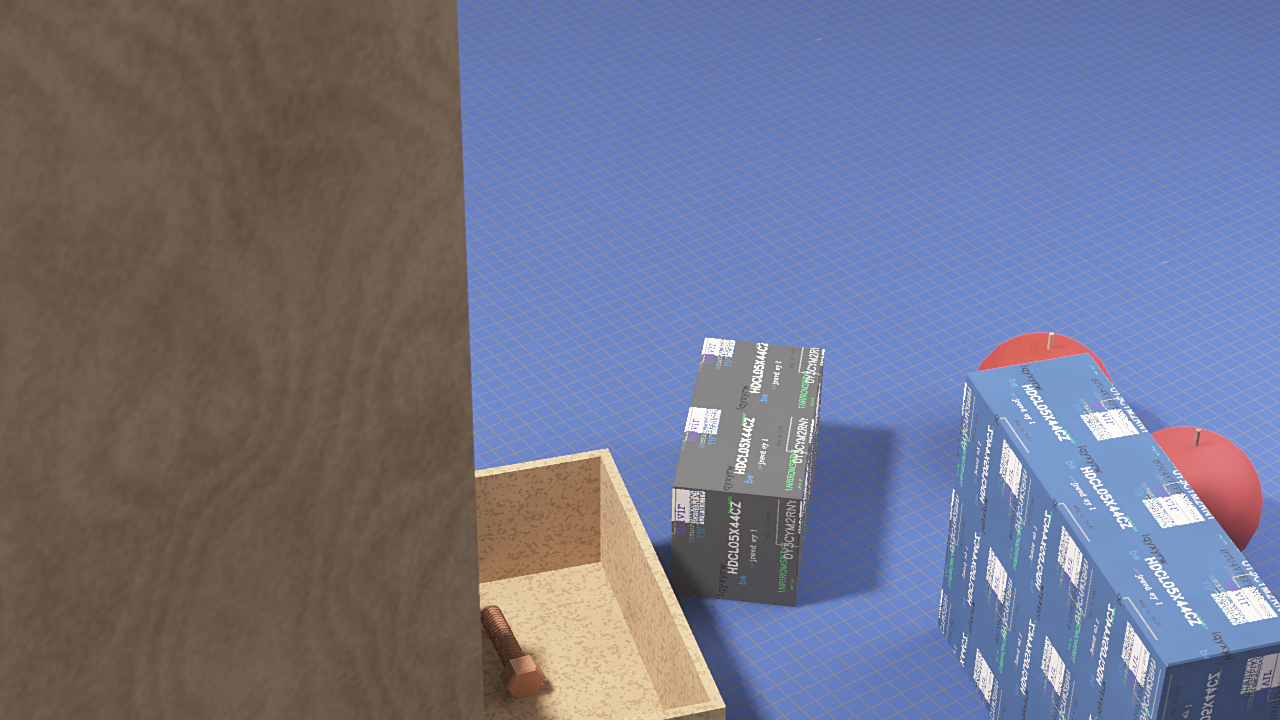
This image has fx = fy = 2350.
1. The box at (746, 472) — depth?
4.0 ft.
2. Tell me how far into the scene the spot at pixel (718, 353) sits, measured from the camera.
4.3 ft.
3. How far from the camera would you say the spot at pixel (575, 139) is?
5.4 ft.
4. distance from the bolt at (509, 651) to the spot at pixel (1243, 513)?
1.3 ft.
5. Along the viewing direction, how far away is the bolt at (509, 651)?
3.9 ft.
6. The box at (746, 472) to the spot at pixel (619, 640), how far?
0.4 ft.
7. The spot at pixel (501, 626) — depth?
3.9 ft.
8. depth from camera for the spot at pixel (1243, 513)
4.0 ft.
